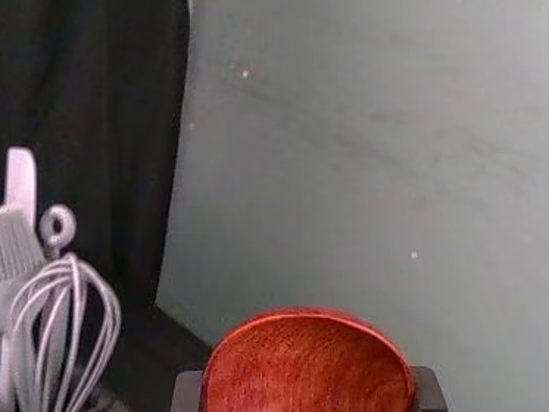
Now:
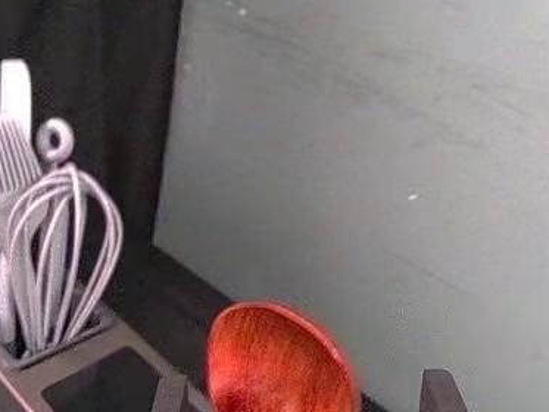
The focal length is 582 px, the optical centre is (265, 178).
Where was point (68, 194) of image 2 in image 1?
[68, 284]
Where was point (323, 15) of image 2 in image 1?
[322, 78]
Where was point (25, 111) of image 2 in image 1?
[30, 199]
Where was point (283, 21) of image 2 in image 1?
[284, 83]
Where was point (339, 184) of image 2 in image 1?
[341, 243]
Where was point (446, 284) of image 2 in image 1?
[450, 344]
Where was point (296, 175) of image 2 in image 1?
[299, 233]
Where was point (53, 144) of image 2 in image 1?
[56, 230]
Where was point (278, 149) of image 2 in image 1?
[281, 207]
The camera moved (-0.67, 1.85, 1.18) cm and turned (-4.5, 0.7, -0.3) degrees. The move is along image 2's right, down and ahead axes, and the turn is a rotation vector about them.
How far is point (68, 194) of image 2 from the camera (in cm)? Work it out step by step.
Same point in image 1: (68, 284)
Lens distortion: small
Corrected for the turn = (68, 284) rotated by (4.5, -0.7, 0.3) degrees = (62, 237)
Parallax in y = 237 − 194 = 43 px
Pixels from centre = 237 − 178 = 59 px
Depth = (focal length × move down − pixels from centre × move ahead) / parallax = (582 × 1.85 − 59 × 1.18) / 43 = (1076.7 − 69.62) / 43 = 1007.08 / 43 = 23.4 cm
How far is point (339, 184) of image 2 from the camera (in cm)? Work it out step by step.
Same point in image 1: (341, 243)
Lens distortion: small
Corrected for the turn = (341, 243) rotated by (4.5, -0.7, 0.3) degrees = (333, 197)
Parallax in y = 197 − 184 = 13 px
Pixels from centre = 197 − 178 = 19 px
Depth = (focal length × move down − pixels from centre × move ahead) / parallax = (582 × 1.85 − 19 × 1.18) / 13 = (1076.7 − 22.42) / 13 = 1054.28 / 13 = 81.1 cm
